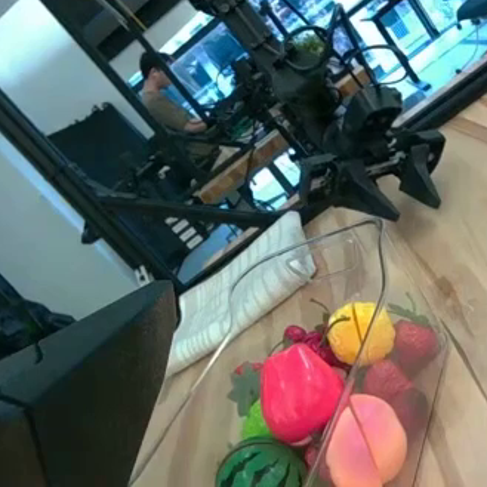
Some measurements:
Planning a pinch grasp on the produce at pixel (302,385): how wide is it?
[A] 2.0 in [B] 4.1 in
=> A
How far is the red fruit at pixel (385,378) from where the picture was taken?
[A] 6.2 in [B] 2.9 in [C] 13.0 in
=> C
